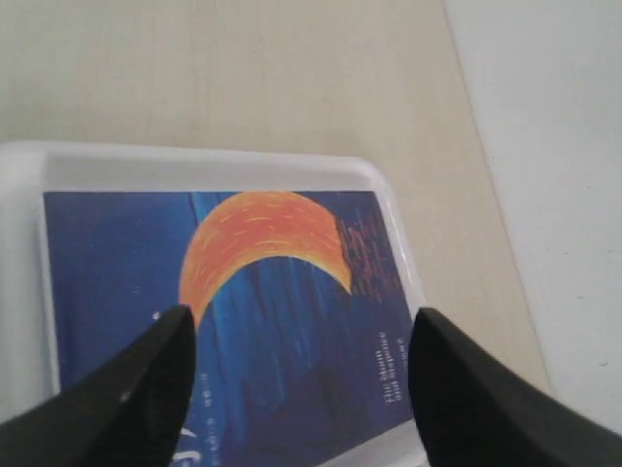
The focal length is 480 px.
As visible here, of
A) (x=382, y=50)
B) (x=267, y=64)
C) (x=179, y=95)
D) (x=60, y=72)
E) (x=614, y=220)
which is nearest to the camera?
(x=60, y=72)

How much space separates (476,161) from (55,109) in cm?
35.7

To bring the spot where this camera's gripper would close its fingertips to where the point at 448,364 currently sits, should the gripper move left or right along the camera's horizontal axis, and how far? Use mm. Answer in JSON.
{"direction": "right", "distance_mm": 28}

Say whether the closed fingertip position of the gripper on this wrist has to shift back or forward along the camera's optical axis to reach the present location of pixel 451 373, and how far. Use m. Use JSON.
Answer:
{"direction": "back", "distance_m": 0.026}

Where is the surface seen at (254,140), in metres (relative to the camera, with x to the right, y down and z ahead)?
(-0.035, -0.046, 0.299)

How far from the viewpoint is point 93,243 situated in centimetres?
20.8

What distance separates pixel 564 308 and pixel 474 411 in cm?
37.2

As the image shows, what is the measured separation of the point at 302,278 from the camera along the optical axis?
26.9cm

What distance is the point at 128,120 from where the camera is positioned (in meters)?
0.252

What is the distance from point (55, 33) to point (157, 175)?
0.088m

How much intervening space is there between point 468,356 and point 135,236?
0.168 meters

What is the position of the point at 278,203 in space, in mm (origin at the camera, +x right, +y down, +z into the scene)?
(-18, -6, 278)

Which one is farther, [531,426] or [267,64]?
[267,64]

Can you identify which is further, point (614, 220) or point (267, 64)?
point (614, 220)

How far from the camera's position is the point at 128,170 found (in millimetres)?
236

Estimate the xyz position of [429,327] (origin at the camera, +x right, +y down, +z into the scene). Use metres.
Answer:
(0.027, 0.025, 0.107)

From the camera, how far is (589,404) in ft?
1.263

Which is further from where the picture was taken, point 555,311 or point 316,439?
point 555,311

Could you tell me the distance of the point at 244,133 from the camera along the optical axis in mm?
296

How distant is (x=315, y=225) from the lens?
0.290 metres

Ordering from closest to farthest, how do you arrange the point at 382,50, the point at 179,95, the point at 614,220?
the point at 179,95
the point at 614,220
the point at 382,50

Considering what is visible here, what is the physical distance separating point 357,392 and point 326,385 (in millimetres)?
22

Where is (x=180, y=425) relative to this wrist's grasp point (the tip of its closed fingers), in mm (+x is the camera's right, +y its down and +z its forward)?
(-28, 14, -14)

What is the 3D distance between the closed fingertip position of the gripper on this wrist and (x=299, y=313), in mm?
141

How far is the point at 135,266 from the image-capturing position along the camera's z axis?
0.214 m

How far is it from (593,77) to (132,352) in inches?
16.81

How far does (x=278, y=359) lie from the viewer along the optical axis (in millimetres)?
242
